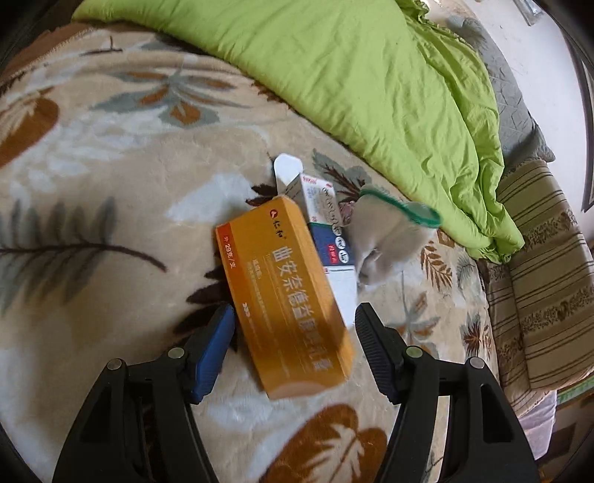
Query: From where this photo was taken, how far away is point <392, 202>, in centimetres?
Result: 12.0 centimetres.
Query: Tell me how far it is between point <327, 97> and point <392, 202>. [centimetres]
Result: 23.2 centimetres.
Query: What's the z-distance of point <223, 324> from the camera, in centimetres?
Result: 9.8 centimetres.
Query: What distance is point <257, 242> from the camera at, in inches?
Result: 4.5 inches.
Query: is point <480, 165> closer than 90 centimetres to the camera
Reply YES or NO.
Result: YES.
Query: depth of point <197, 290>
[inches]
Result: 4.4 inches.
